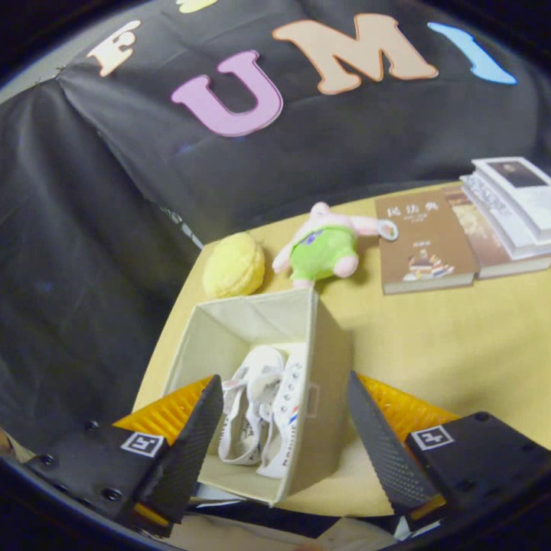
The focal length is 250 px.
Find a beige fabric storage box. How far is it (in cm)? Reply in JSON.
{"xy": [326, 360], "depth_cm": 26.6}
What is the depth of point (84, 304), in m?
0.545
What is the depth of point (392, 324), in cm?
37.6
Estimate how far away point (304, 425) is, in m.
0.190
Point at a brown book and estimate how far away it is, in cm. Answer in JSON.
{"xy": [424, 242], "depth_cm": 40.6}
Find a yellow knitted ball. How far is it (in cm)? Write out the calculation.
Pixel: (233, 265)
Edge pixels: (201, 274), (266, 258)
Size in pixels = sqrt((266 - 201)^2 + (274 - 258)^2) = 67 px
Real size: about 15.7 cm
Distance = focal length * real size / size in pixels = 250 * 15.7 / 67 = 58.6 cm
